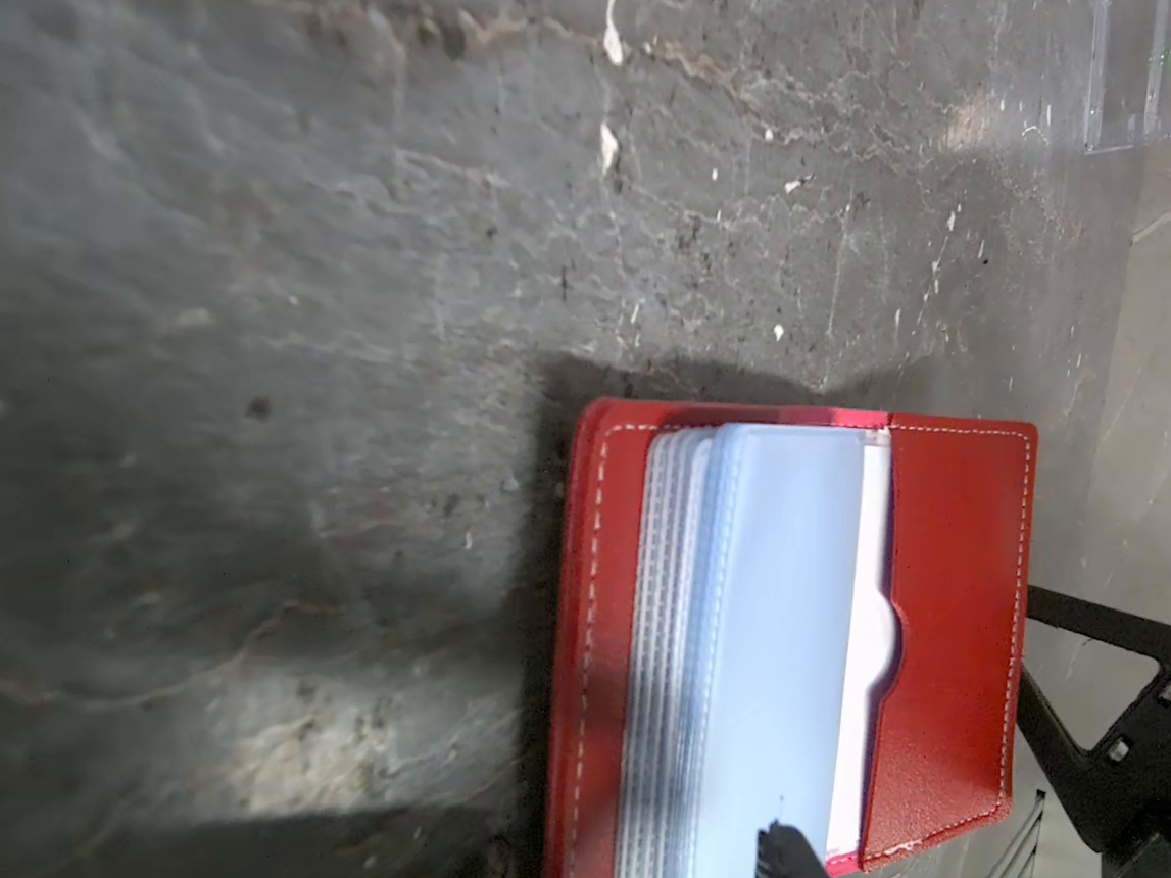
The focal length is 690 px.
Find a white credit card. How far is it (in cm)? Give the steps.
Pixel: (865, 676)
Edges: (849, 856), (889, 449)
Apparent size = sqrt((889 - 849)**2 + (856 - 449)**2) = 409 px
Actual size ~ 8.0 cm
Distance from the camera = focal length * actual size / apparent size = 690 * 8.0 / 409 = 13.5 cm
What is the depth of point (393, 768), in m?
0.080
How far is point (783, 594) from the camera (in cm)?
10.8
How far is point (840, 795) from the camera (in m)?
0.138
